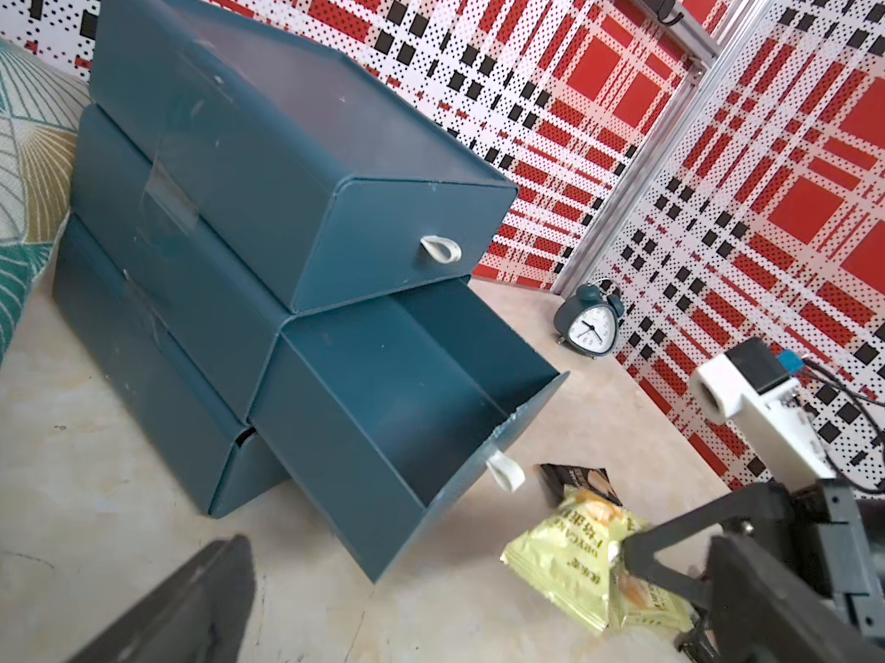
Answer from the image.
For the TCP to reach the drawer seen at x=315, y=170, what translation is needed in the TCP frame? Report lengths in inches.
left by 2.7 inches, up by 1.3 inches, forward by 5.9 inches
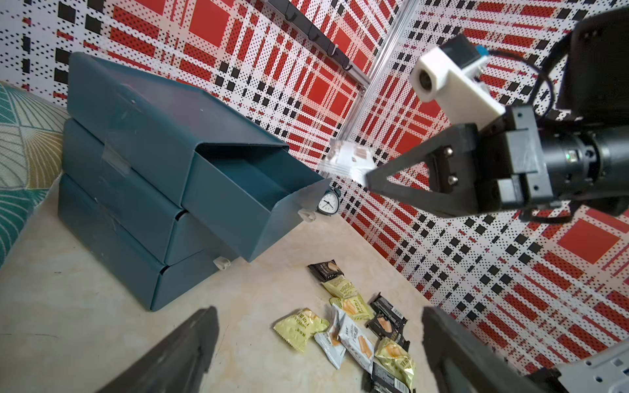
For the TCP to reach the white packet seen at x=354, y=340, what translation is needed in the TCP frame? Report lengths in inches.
right by 2.4 inches, down by 10.7 inches, forward by 6.2 inches
